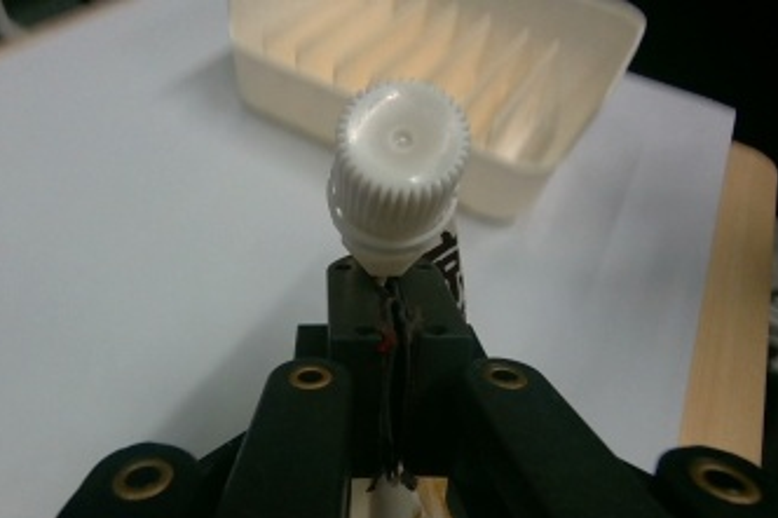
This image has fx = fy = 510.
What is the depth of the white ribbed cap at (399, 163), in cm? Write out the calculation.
Physical span ≈ 3.5 cm
Endpoints: (381, 274), (413, 82)
Span in the image = √((413 − 381)² + (274 − 82)²) = 195 px
Distance from the camera = focal length × physical span / span in the image = 510 × 3.5 / 195 = 9.2 cm
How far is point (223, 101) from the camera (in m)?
0.37
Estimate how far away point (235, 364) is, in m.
0.24
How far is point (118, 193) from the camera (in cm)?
29.9
